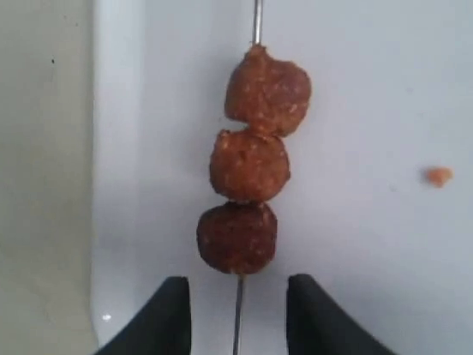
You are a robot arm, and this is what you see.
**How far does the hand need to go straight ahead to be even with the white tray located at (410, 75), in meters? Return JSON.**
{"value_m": 0.016}

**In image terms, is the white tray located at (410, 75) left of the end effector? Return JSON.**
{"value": false}

